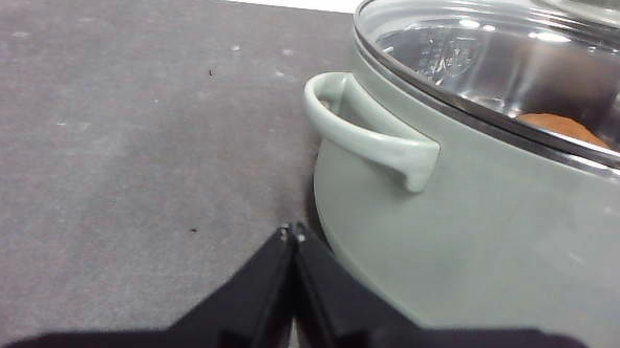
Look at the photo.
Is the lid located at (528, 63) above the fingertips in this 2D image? yes
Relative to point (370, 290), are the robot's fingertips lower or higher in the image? higher
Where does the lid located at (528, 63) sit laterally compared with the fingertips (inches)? right 6.5 in
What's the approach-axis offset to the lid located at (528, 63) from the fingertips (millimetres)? 219 mm
